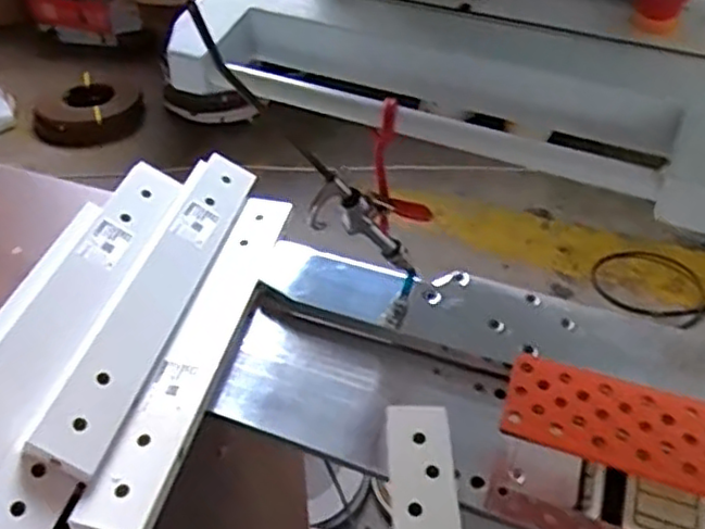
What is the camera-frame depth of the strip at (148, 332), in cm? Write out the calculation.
Edges: (240, 165), (56, 463)
Physical span parallel to the image plane ≈ 35.2 cm
Span in the image = √((240 − 56)² + (463 − 165)²) = 350 px
Focal length ≈ 720 px
Distance from the camera = focal length × physical span ÷ span in the image = 720 × 35.2 ÷ 350 = 72.4 cm
